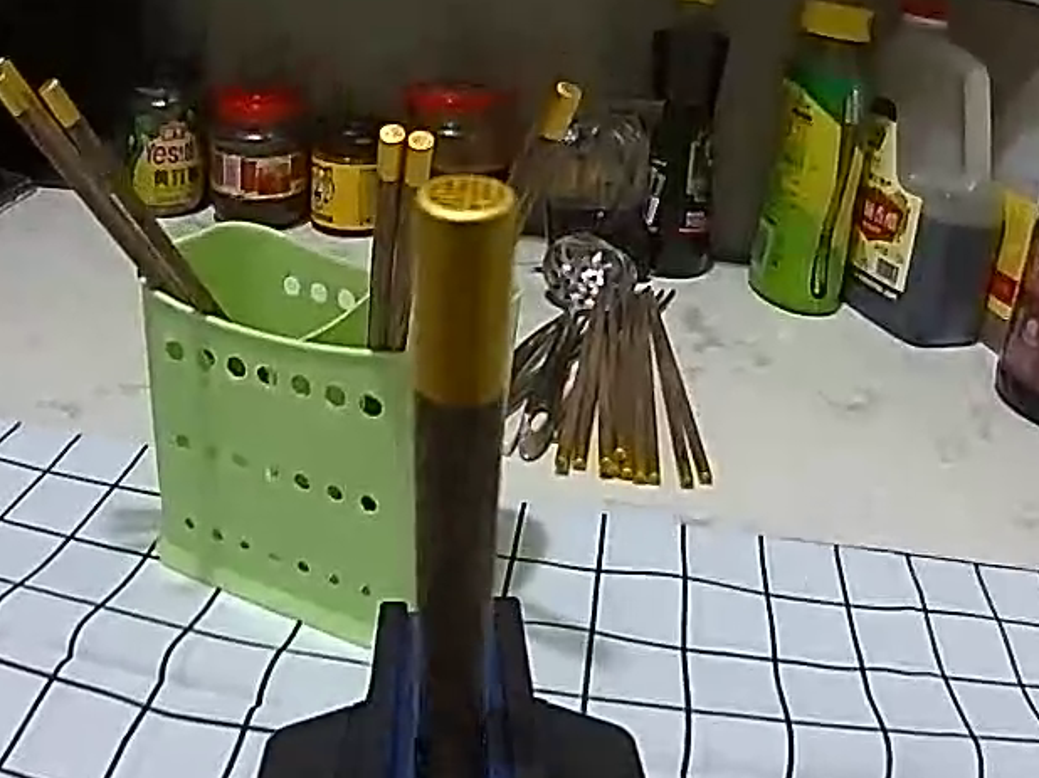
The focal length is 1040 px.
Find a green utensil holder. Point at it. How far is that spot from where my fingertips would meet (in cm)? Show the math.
Where the fingertips would meet: pixel (450, 667), depth ≈ 12.9 cm
Green utensil holder: pixel (276, 425), depth ≈ 38.4 cm
Ahead = object depth − fingertip depth = 38.4 − 12.9 = 25.5 cm
Right of the fingertips ≈ -6.3 cm
Down from the fingertips ≈ -2.0 cm
Distance = √(ahead² + right² + down²) = √(25.5² + (-6.3)² + (-2.0)²) = 26.3 cm
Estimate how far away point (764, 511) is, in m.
0.519
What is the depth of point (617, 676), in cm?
39.3
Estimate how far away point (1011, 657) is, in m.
0.410
